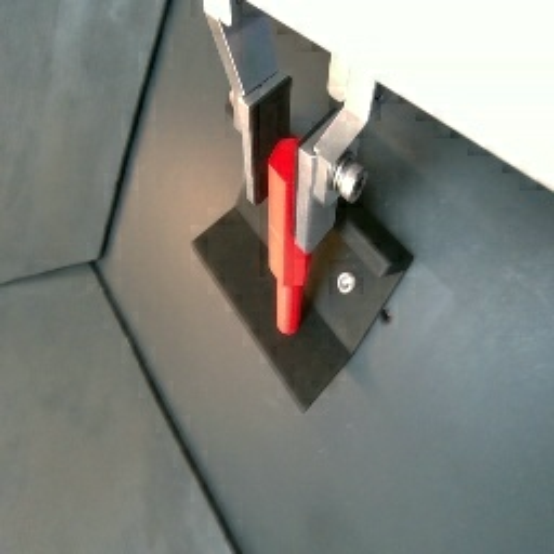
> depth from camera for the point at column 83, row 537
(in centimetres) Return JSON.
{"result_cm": 29.1}
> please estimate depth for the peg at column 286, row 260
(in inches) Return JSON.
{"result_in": 6.5}
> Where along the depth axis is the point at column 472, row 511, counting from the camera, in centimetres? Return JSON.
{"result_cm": 18.0}
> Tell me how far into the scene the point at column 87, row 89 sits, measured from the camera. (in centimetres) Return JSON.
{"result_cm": 31.6}
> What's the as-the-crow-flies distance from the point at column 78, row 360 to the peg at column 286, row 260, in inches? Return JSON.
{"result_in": 11.5}
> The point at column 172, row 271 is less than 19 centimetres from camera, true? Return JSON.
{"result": false}
